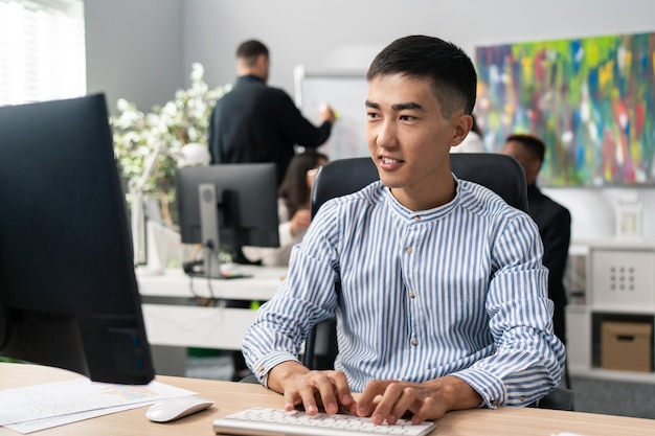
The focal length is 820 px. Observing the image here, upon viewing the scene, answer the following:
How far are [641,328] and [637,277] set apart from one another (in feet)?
0.88

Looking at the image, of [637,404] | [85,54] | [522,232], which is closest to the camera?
[522,232]

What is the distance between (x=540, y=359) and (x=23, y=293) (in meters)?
0.79

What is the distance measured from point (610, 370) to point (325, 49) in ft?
8.65

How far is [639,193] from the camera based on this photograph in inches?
186

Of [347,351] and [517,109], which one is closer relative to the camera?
[347,351]

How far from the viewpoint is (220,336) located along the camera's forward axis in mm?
2980

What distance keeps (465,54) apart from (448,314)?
49 cm

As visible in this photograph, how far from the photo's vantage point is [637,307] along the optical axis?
433cm

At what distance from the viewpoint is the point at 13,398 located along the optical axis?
4.09ft

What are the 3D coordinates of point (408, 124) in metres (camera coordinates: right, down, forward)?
(0.15, -0.17, 1.47)

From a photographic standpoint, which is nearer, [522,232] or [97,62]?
[522,232]

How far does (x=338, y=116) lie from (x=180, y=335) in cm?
258

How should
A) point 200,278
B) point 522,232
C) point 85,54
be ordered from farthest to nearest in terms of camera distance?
point 85,54
point 200,278
point 522,232

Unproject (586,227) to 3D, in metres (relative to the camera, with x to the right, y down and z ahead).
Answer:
(1.54, 0.06, 4.85)

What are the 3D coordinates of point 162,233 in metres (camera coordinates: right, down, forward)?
(-0.69, 0.07, 3.44)

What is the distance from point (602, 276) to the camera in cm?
439

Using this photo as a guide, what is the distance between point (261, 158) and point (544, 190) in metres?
1.77

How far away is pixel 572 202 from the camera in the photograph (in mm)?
4871

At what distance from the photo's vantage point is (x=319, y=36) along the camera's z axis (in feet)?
17.5

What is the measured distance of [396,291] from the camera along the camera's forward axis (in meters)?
1.51

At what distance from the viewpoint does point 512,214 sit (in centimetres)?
149

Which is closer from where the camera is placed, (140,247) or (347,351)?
(347,351)
